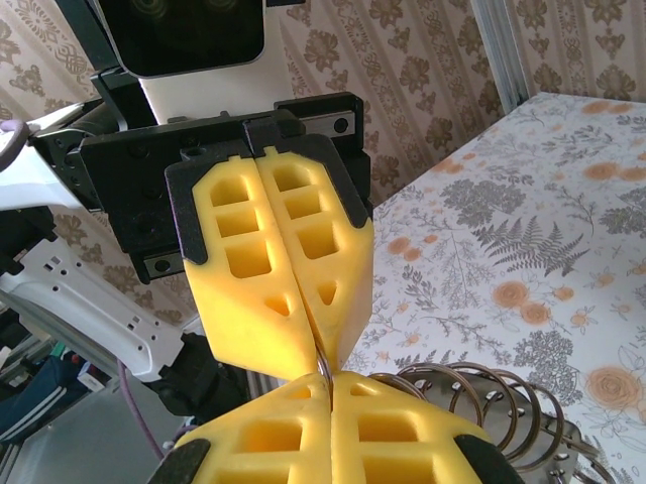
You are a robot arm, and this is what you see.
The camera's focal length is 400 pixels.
**Question:** Give the depth of the spot at column 375, row 150 relative to the camera. (in cm) Number only.
**Answer:** 81.8

**Question:** Along the viewing direction, how far away is the spot at column 610, row 369, in cm? Number only.
**Answer:** 36.2

**Question:** How far does the spot at column 49, row 194 lie from the point of view of this shot, in cm? Number only.
**Answer:** 25.9

